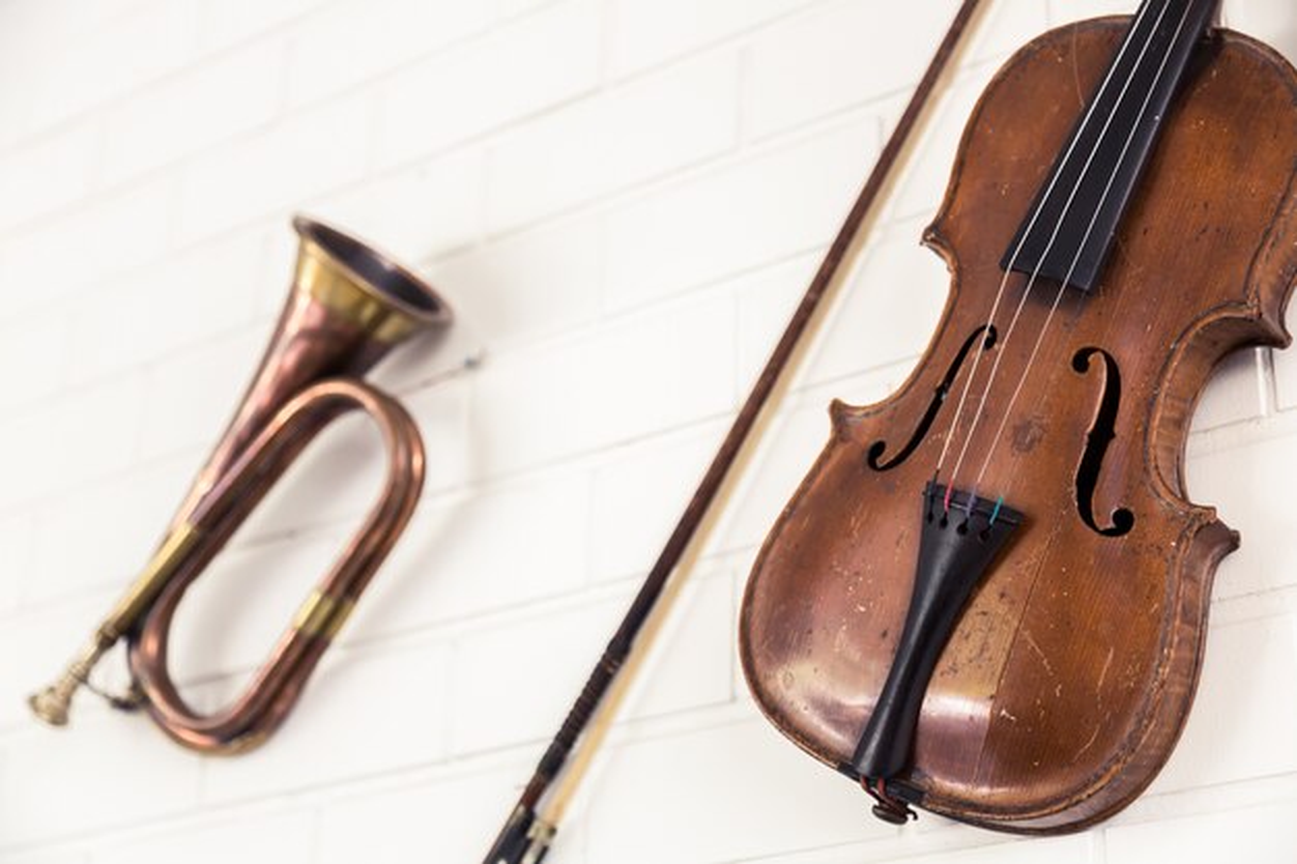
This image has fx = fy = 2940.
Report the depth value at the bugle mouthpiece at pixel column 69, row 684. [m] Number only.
1.374
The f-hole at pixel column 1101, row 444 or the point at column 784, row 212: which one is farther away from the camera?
point at column 784, row 212
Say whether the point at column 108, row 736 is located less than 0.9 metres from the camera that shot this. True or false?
false
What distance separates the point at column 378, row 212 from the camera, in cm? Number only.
150.5
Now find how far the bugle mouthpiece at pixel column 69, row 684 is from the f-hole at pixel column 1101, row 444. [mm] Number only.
536
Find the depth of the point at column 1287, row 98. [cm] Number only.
112.8
